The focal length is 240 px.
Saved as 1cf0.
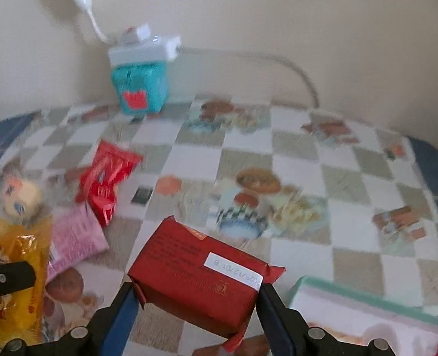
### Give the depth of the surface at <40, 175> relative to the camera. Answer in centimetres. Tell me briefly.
Roughly 28.9 centimetres.

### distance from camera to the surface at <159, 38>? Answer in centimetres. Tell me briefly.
Somewhere near 31.4 centimetres.

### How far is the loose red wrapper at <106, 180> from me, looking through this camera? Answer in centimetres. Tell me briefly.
About 21.8 centimetres from the camera.

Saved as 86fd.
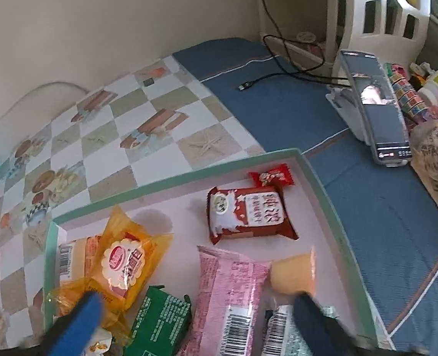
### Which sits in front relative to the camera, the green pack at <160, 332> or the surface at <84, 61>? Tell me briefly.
The green pack at <160, 332> is closest.

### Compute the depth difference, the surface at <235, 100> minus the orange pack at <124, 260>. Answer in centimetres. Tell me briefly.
by 18.5 centimetres

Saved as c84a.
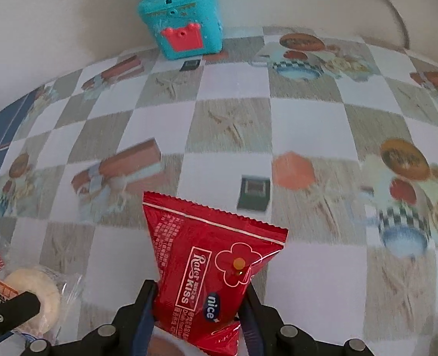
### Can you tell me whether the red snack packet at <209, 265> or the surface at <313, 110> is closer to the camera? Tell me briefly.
That's the red snack packet at <209, 265>.

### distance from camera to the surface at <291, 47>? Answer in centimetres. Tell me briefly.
Its depth is about 23.3 centimetres.

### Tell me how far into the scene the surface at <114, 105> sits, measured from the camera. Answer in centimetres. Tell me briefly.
The depth is 23.7 centimetres.

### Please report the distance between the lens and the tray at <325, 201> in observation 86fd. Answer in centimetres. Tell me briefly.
Around 20.5 centimetres.

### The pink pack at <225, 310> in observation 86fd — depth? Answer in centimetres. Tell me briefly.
I'd estimate 14.6 centimetres.

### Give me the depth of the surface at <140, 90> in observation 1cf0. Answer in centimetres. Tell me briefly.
The surface at <140, 90> in observation 1cf0 sits about 34.4 centimetres away.

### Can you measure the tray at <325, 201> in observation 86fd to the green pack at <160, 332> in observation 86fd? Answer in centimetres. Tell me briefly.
Somewhere around 18.3 centimetres.

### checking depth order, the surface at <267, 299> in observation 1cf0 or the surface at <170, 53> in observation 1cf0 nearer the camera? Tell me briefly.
The nearer one is the surface at <267, 299> in observation 1cf0.

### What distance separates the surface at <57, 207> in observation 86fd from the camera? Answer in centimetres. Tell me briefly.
Roughly 26.8 centimetres from the viewpoint.

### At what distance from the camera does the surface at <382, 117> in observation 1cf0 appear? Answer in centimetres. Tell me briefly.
That's 38.1 centimetres.

